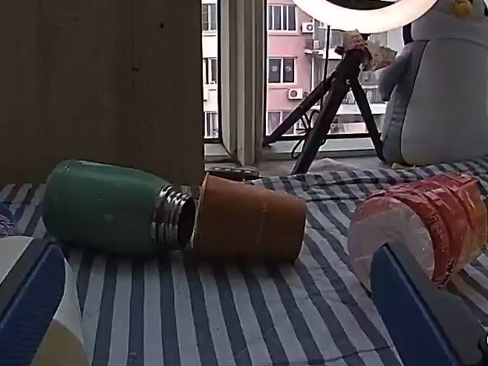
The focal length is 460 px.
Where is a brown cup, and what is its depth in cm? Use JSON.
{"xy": [251, 219], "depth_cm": 35.3}
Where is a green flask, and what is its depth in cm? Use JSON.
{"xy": [110, 208], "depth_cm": 36.5}
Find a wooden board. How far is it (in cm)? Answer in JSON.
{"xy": [21, 37], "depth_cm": 55.7}
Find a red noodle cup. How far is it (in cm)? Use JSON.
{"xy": [434, 228], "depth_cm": 26.9}
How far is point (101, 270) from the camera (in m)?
0.353
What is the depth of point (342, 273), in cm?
34.7
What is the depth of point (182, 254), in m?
0.382
